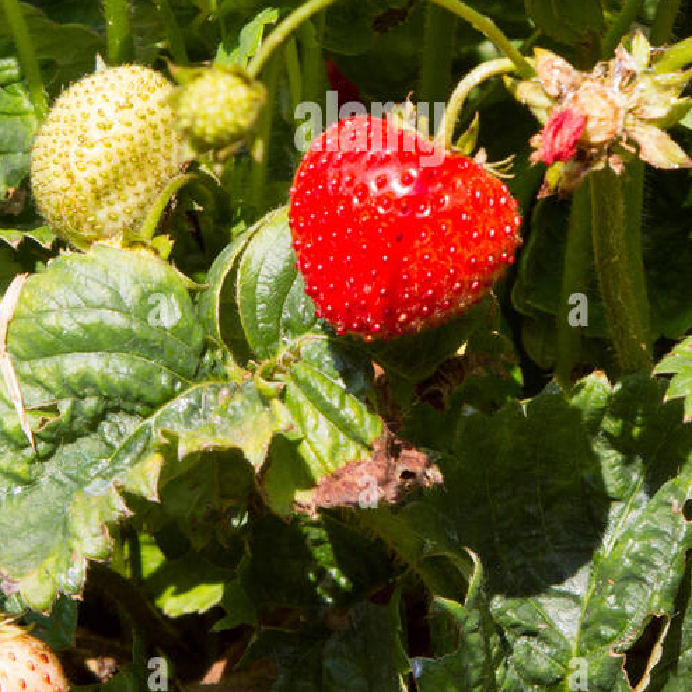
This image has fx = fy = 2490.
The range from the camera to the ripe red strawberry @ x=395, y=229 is 0.314 metres.
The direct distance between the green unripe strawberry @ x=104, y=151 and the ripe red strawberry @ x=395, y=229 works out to 0.053 metres.
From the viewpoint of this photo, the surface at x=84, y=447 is 0.334 metres away.
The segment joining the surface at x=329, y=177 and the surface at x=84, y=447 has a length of 0.051 metres.
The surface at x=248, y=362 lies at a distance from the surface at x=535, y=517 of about 0.047 metres.
